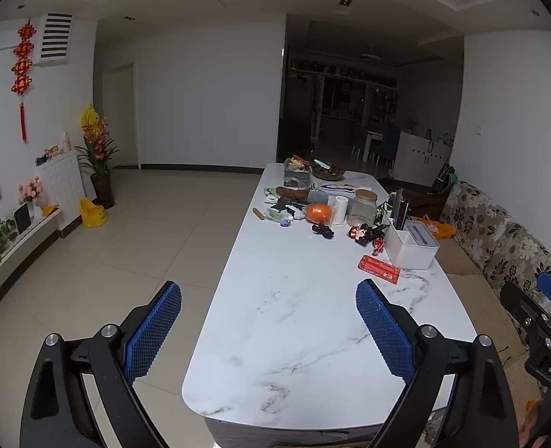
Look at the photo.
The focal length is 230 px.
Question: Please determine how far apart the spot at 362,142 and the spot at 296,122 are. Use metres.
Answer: Just about 2.528 metres.

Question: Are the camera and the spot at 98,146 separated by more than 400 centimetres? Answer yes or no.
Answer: No.

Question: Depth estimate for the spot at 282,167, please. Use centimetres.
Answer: Approximately 158.1 centimetres.

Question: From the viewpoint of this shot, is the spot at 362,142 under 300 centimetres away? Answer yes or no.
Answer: No.

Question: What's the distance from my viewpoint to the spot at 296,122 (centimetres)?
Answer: The depth is 354.1 centimetres.

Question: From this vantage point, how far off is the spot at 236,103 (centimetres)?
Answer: Somewhere near 305.5 centimetres.

